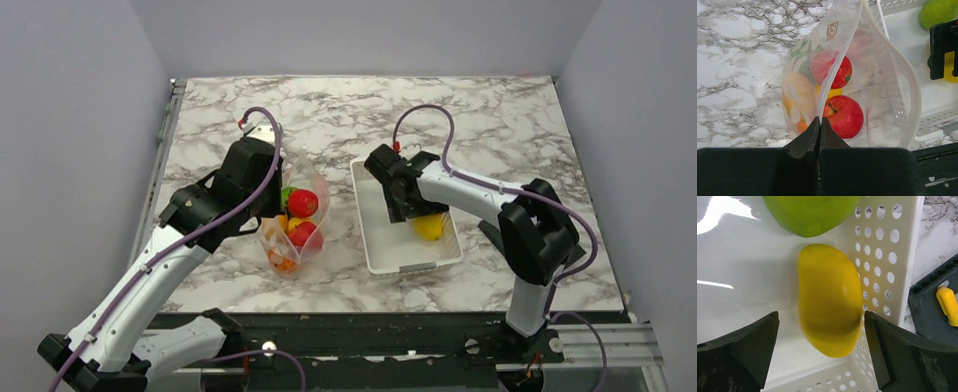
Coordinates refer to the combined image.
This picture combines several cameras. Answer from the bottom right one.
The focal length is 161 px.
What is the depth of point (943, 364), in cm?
5.0
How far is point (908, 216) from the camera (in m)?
0.093
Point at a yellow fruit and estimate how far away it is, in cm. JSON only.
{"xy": [830, 302], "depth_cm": 13.3}
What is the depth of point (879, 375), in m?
0.111
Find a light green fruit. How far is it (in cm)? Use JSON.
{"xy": [809, 212], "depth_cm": 9.2}
